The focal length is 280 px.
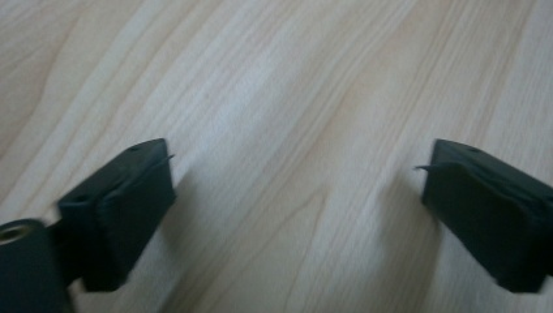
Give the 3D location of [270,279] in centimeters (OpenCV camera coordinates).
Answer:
(-0.2, 3.9, 9.0)

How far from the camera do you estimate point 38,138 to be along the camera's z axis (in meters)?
0.107

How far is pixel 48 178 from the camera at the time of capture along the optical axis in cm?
10.1

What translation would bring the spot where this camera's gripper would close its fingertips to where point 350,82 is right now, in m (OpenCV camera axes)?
(0.020, -0.032, 0.005)

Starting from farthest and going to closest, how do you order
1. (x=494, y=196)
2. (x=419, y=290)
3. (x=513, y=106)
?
1. (x=513, y=106)
2. (x=419, y=290)
3. (x=494, y=196)

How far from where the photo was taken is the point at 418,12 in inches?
5.16

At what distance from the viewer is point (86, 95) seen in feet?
0.374

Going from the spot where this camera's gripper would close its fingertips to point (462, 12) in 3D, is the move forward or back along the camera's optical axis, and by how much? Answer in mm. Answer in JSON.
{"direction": "forward", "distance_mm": 20}

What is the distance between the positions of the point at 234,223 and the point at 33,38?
124 millimetres

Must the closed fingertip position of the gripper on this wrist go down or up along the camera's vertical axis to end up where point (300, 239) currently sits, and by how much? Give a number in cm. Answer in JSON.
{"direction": "down", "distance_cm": 2.6}

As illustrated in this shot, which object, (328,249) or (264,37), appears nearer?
(328,249)

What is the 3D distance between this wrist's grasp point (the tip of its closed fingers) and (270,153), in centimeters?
1.4

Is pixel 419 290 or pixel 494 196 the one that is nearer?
pixel 494 196

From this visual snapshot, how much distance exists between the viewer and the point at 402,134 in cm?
10.8

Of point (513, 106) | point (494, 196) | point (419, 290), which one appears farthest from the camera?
point (513, 106)

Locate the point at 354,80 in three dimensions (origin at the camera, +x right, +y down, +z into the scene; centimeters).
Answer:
(3.2, -3.2, 11.7)

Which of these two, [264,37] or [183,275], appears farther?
[264,37]

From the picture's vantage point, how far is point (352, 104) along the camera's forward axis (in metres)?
0.113

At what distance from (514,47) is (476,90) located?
3.2cm

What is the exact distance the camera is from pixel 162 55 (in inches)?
4.77

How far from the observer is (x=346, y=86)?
0.380ft

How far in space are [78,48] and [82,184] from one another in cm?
9.0

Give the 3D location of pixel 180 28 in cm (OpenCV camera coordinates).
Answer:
(-4.3, -5.8, 12.7)

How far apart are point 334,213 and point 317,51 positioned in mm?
70

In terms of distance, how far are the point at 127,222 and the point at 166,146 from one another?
29mm

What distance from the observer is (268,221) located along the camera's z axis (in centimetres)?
9.7

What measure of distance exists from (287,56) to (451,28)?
0.253 ft
